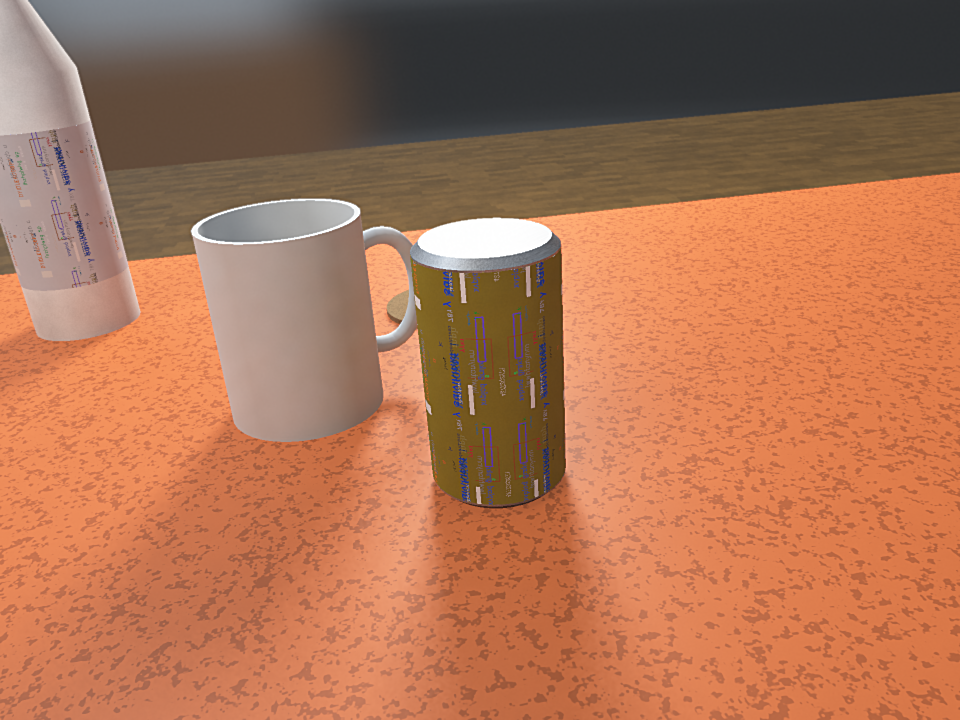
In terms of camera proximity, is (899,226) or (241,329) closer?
(241,329)

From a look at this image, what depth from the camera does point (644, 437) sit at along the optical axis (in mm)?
421

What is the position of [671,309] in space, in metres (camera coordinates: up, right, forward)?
(0.037, 0.139, 0.578)

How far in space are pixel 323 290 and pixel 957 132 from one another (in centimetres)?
477.2

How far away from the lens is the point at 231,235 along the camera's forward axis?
460mm

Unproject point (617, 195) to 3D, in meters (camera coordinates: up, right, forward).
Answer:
(0.715, 0.598, 3.473)

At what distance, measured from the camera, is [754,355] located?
0.502m

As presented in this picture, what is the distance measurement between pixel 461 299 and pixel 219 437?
19.8cm

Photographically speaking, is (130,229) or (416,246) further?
(130,229)

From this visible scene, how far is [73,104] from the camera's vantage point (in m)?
0.553

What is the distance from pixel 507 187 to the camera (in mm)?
3736

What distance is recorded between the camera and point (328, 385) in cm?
43.2

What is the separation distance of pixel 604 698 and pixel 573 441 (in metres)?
0.168

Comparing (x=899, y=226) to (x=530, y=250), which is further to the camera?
(x=899, y=226)

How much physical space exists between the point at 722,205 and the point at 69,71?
59.9 centimetres

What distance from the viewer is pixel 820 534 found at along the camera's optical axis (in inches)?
13.43

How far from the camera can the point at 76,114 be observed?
1.825 feet

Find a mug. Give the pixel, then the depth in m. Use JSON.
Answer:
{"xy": [297, 315], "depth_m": 0.410}
